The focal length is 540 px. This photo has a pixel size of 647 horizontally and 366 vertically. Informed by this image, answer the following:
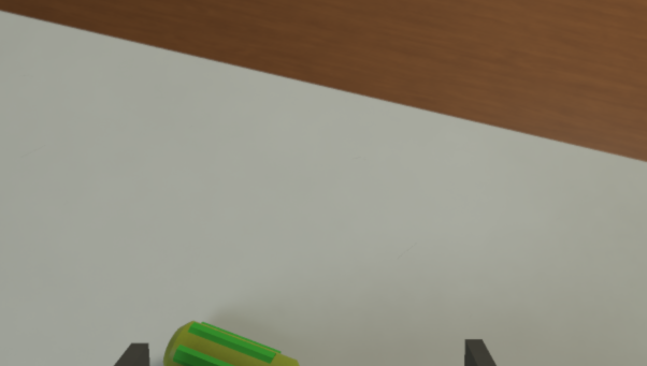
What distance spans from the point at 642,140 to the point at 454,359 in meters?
1.202

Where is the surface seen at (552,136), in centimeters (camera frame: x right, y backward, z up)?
(51.8, -119.2, 10.4)

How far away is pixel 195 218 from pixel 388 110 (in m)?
0.112

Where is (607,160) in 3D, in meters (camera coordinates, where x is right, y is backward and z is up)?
(0.143, -0.264, 0.011)

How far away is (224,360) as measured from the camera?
18.6 centimetres

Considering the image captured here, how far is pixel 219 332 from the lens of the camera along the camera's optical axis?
0.636 feet

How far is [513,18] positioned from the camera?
1427 millimetres

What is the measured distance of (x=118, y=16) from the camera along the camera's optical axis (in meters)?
1.397

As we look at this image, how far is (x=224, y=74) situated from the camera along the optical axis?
293mm

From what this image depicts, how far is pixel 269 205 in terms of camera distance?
0.247 m

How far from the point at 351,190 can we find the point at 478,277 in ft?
0.224

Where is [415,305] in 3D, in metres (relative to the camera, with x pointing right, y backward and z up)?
(0.038, -0.220, -0.050)

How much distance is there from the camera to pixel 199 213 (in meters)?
0.244

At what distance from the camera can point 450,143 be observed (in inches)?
10.58

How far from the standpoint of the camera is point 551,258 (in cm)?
23.3

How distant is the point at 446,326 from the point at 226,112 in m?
0.150
